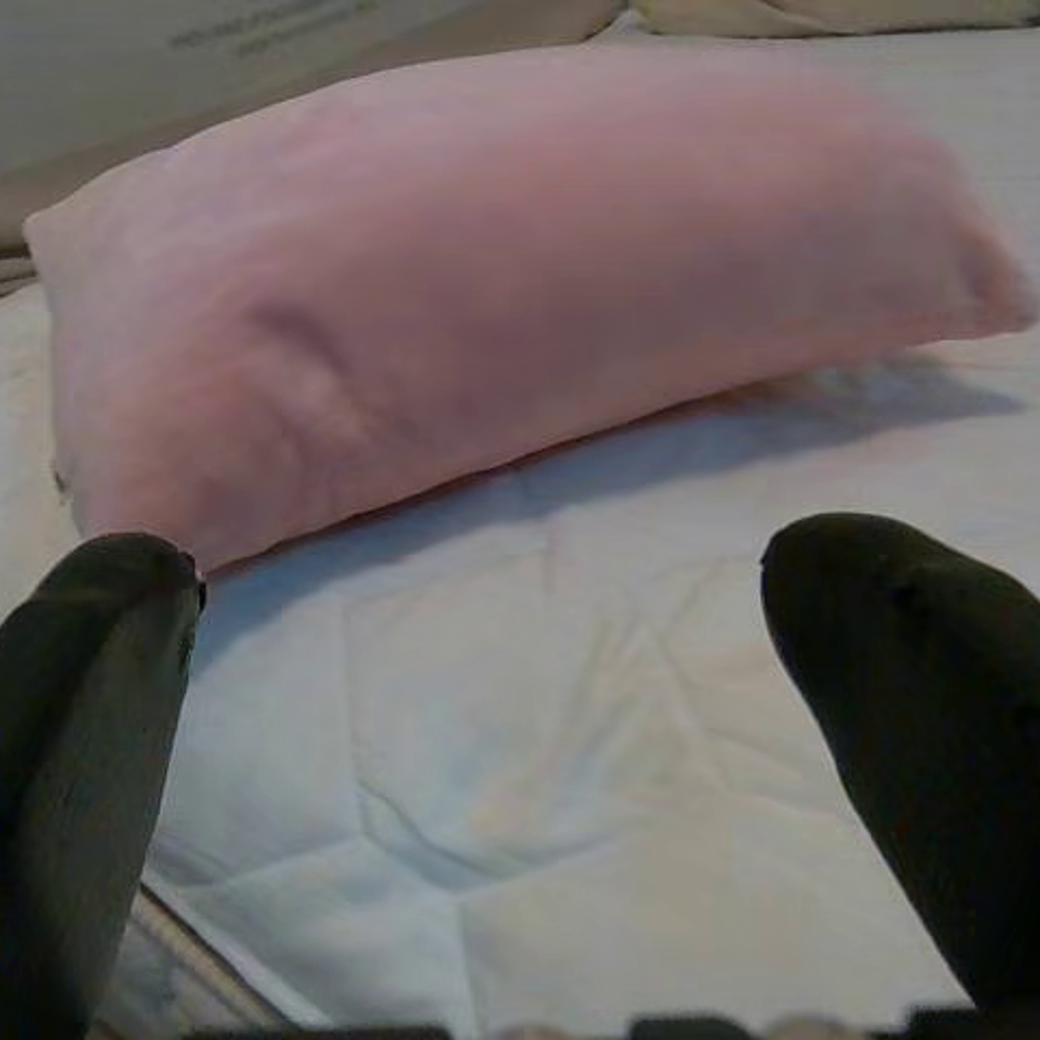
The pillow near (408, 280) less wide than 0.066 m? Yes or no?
No.
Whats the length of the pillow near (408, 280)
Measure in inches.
12.9 in.
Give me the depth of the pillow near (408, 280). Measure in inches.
11.6 in.
